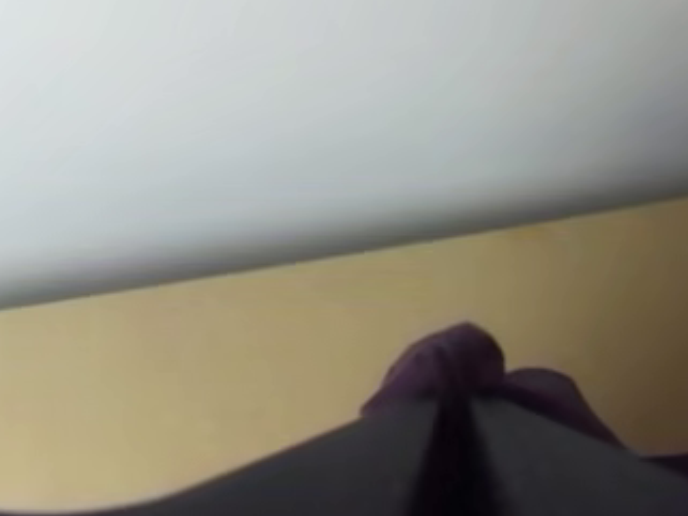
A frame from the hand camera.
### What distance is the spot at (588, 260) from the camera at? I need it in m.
0.625 m.

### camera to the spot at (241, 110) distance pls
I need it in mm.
646 mm.

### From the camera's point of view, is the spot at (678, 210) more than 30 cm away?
Yep.

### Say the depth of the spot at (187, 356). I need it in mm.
557 mm.

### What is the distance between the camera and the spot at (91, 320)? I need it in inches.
23.0 in.

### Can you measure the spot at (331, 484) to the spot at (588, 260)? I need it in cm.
60.1 cm.

